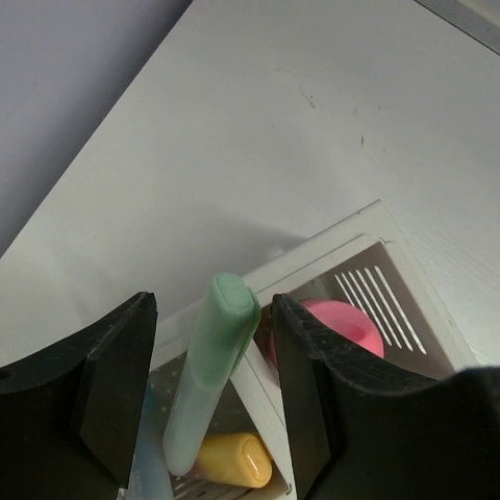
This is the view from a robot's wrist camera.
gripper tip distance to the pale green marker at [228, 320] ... 1.3 centimeters
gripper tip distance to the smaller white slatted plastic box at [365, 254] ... 9.4 centimeters
